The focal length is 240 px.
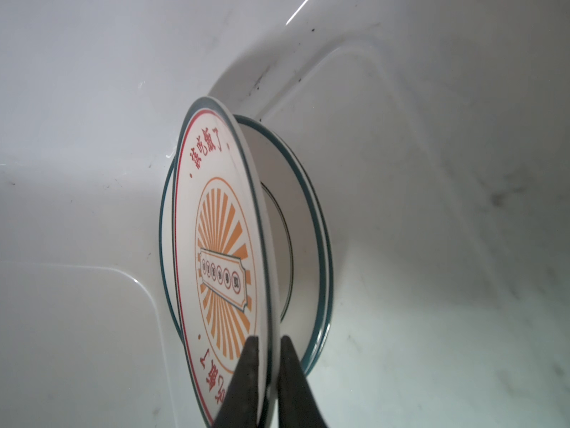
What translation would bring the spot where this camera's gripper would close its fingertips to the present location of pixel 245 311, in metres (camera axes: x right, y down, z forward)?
(-0.015, 0.002, 0.040)

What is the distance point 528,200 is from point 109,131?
24.7 cm

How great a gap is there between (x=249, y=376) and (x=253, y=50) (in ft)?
0.540

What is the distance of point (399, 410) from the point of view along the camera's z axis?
118 mm

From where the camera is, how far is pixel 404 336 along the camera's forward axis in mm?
116

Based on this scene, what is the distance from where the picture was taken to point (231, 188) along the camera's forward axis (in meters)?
0.127

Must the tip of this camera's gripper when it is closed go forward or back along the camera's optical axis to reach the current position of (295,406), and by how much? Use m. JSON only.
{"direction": "back", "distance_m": 0.032}

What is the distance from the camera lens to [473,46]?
0.092m

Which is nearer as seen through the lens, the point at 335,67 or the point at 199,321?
the point at 335,67

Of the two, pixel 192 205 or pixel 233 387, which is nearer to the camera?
pixel 233 387

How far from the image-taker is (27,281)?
16.0 centimetres

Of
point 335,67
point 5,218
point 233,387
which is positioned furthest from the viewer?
point 5,218

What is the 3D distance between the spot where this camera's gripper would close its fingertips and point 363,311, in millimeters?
58

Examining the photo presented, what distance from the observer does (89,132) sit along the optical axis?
0.174m

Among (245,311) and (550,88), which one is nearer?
(550,88)

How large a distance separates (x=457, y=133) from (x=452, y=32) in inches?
1.41

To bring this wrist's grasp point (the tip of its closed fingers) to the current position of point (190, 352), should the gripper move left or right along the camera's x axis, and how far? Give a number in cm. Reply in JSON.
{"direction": "left", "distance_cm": 6.5}

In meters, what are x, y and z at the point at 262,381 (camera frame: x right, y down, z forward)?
(-0.007, 0.048, 0.074)

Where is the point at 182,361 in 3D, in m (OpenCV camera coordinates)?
(-0.093, 0.124, 0.211)

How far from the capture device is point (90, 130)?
6.80 inches

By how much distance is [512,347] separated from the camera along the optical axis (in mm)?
93

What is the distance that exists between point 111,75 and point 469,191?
0.198 m

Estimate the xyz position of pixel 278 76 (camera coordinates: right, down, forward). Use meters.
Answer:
(-0.005, -0.083, 0.152)

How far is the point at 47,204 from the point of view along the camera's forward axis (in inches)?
7.10

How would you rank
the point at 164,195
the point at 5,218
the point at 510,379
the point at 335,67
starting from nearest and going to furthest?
the point at 510,379 < the point at 335,67 < the point at 5,218 < the point at 164,195

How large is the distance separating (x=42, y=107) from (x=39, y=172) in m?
0.062
